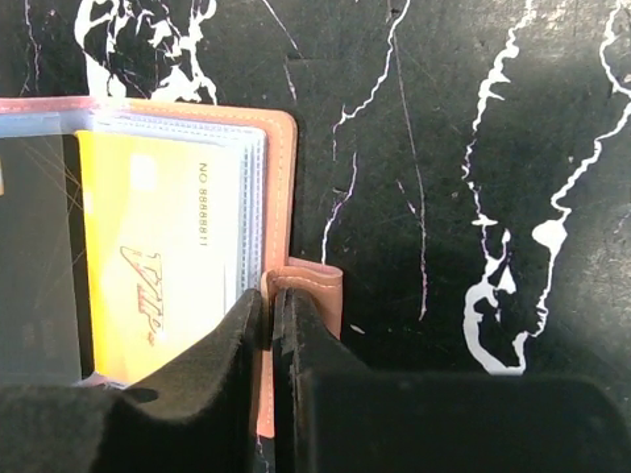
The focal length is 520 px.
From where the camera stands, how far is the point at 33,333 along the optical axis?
0.164 m

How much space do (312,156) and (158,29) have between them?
6.2 centimetres

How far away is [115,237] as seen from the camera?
6.52 inches

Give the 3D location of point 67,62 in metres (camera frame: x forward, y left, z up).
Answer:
(0.171, 0.083, 0.059)

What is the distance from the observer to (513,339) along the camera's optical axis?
0.431 feet

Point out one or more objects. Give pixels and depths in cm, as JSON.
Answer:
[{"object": "yellow card", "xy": [153, 261], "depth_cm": 16.3}]

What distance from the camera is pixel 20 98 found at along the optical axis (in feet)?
0.606

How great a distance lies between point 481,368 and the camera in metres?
0.137

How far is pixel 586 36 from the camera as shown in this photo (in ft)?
0.360

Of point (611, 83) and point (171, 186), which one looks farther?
point (171, 186)

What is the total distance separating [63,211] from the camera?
16.1 centimetres

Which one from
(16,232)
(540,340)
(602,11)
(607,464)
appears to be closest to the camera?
(607,464)

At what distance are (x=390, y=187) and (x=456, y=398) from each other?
104 millimetres

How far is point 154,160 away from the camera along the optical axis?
15.2cm

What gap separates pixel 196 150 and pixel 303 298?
0.172 feet

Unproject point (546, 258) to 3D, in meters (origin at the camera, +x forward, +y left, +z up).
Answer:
(0.124, -0.054, -0.005)

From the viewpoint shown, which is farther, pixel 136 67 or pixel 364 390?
pixel 136 67

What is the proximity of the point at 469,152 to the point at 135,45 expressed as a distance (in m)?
0.106
